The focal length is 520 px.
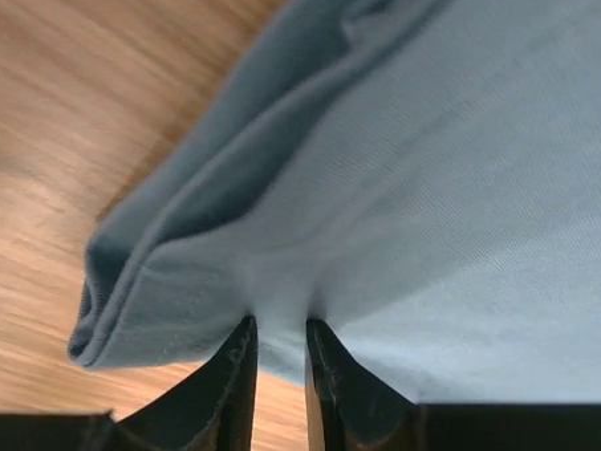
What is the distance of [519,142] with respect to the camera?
0.342 feet

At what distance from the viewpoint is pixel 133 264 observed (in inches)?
4.83

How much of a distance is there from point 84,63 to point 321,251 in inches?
2.56

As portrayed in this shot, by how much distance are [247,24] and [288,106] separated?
0.055 feet

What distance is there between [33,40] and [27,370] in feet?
0.405

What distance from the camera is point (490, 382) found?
18.6cm

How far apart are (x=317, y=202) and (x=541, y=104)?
1.83 inches

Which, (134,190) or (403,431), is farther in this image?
(134,190)

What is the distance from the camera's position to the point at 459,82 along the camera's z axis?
0.093 m

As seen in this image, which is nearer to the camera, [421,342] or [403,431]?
[403,431]

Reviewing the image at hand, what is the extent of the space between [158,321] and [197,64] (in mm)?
77

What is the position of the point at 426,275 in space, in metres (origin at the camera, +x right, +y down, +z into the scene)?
(0.032, 0.013, 0.134)

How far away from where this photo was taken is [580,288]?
0.143 metres

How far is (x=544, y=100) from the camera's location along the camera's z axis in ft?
0.319

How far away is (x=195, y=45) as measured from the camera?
0.085 m

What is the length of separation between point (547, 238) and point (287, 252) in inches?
2.47

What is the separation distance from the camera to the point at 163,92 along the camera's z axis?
0.299 feet

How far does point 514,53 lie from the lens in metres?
0.090

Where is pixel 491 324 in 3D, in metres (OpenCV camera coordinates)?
(0.057, 0.030, 0.154)

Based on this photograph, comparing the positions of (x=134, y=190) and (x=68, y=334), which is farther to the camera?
(x=68, y=334)

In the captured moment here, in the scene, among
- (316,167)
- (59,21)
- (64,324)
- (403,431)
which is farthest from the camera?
(64,324)

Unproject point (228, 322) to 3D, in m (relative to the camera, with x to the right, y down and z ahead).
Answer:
(-0.020, 0.028, 0.147)

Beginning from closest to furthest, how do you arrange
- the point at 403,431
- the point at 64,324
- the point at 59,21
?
the point at 403,431
the point at 59,21
the point at 64,324
